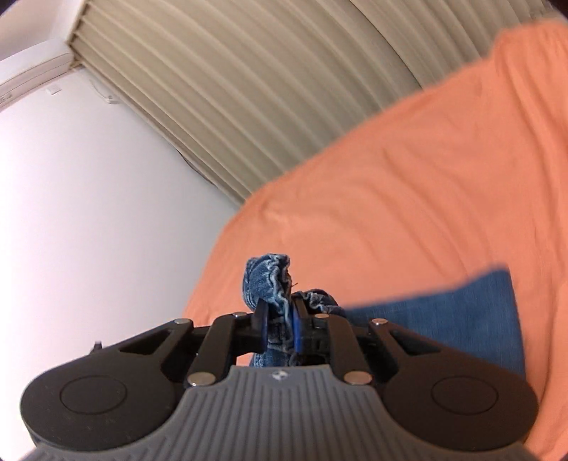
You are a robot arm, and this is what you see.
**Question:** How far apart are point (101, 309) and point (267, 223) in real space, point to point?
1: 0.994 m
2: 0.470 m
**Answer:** 1

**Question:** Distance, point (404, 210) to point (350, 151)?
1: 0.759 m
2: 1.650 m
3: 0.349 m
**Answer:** 3

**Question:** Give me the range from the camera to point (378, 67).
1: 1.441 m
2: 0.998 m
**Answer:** 2

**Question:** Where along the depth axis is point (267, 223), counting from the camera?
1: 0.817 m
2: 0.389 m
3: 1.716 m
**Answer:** 1

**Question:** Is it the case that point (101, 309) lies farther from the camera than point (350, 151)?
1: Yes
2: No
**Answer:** 1

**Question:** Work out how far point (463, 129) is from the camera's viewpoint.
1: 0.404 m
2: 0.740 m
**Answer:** 1

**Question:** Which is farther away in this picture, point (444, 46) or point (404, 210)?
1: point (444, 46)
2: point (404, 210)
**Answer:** 1

